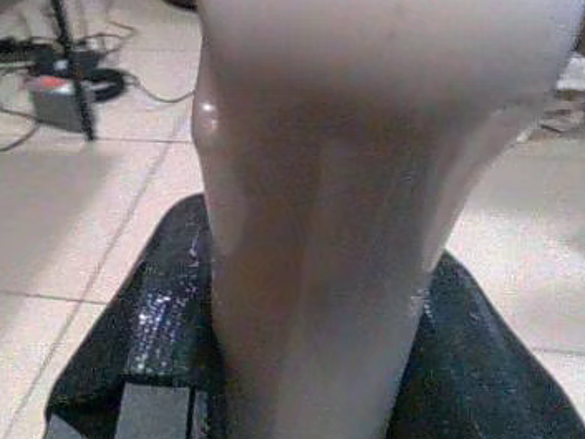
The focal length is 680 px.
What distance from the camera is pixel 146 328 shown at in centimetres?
6.3

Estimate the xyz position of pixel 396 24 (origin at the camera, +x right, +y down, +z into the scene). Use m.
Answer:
(0.009, -0.016, 0.056)

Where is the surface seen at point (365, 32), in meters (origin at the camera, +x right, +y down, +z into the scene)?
(0.006, -0.016, 0.056)

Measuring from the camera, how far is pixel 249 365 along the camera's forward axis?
6.3 centimetres

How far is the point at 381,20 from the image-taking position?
0.06 metres

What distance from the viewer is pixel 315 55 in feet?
0.19

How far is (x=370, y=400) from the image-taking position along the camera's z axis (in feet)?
0.22

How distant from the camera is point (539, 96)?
0.07 m

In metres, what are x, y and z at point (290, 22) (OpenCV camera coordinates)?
(0.000, -0.017, 0.057)

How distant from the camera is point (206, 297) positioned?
6.7 cm

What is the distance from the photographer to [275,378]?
0.06 m

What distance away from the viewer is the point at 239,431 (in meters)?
0.07
